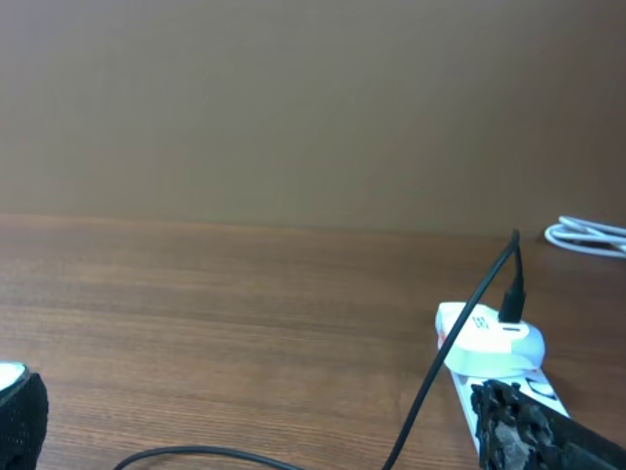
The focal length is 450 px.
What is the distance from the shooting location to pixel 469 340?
34.6cm

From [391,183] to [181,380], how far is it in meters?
0.39

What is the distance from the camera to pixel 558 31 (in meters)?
0.54

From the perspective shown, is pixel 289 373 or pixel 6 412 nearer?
pixel 6 412

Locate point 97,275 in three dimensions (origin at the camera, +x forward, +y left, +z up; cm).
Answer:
(49.1, 24.8, -4.7)

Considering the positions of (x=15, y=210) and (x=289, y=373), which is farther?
(x=15, y=210)

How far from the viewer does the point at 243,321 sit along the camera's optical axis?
0.43m

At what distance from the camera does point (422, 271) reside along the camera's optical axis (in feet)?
1.81

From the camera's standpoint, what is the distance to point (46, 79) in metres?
0.56

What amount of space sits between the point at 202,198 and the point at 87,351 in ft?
0.99

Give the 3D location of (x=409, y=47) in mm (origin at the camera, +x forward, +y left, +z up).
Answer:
(550, -113, 223)

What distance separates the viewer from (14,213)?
63.7 centimetres

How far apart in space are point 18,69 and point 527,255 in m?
0.71

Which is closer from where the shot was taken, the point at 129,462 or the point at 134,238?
the point at 129,462

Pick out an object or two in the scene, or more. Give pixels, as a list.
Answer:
- cable (427,383)

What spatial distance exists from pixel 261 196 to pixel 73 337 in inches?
12.53

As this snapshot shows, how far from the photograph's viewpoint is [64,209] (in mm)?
638

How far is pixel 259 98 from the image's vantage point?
57.4 cm
